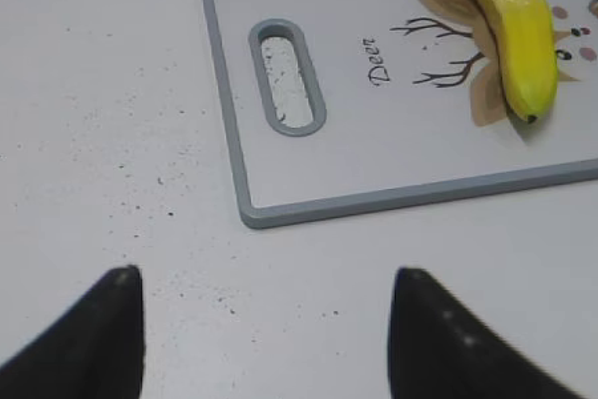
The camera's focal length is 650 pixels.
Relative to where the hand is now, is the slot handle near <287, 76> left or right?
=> Looks like right.
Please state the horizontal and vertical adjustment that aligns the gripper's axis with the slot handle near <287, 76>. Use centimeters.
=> Move the gripper 1.8 cm to the right and 3.9 cm down.
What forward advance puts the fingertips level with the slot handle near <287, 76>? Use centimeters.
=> Close to 32.2 cm.
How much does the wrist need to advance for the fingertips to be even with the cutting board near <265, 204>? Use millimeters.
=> Roughly 236 mm.
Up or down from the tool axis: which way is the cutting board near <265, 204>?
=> Move down.
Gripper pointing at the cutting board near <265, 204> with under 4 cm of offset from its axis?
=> no
